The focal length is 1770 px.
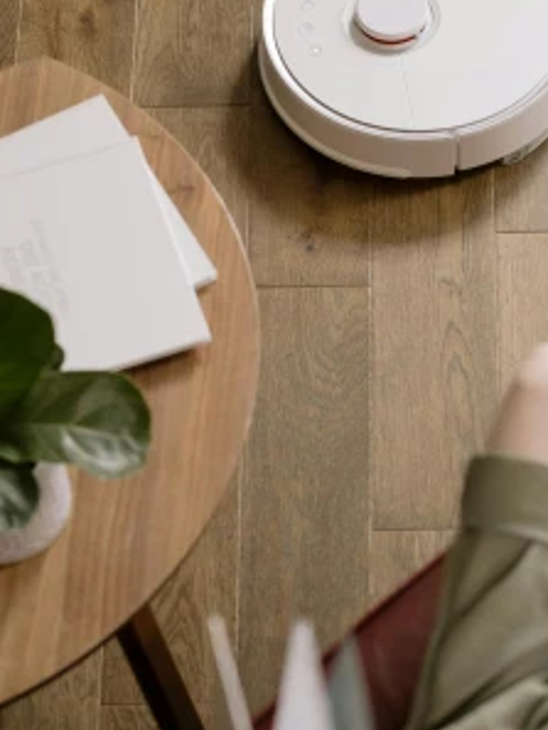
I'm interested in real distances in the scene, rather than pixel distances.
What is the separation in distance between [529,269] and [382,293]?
0.18m

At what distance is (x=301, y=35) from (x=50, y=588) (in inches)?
37.1

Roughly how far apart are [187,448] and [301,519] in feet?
1.68

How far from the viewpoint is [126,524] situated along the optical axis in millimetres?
1525

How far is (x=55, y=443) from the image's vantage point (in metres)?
1.34

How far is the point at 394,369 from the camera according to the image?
2.12 m

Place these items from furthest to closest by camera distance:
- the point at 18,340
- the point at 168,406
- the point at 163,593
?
the point at 163,593
the point at 168,406
the point at 18,340

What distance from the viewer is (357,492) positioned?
6.73 feet

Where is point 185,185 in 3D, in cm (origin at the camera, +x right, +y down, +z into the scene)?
(-8, -17, 168)

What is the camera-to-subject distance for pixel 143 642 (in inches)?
66.0

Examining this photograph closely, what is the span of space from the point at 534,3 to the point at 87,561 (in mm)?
1031

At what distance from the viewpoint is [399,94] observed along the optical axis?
2145mm

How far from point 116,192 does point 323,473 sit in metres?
0.53

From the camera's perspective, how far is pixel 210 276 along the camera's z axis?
5.32 feet

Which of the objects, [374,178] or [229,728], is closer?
[229,728]

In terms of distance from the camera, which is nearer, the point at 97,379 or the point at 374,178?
the point at 97,379

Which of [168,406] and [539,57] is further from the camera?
[539,57]

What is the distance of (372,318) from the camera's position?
2.15 metres

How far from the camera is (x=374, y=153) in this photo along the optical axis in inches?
85.4

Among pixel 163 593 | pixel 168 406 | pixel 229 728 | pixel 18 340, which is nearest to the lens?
pixel 229 728

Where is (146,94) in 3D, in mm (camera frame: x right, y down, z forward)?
(-161, -343, 2313)

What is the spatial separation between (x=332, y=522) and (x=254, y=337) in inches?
19.2

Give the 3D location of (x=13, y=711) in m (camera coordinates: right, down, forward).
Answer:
(-0.29, 0.38, 1.96)
